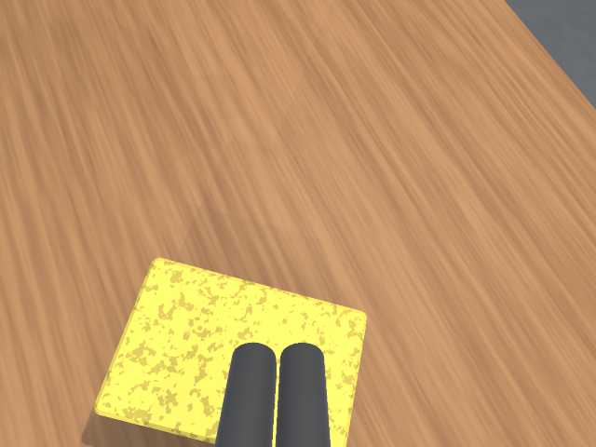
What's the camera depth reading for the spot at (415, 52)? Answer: 0.31 metres
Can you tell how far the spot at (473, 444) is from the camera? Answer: 0.21 metres
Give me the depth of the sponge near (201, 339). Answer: 0.17 metres
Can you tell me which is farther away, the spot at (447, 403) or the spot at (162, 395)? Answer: the spot at (447, 403)
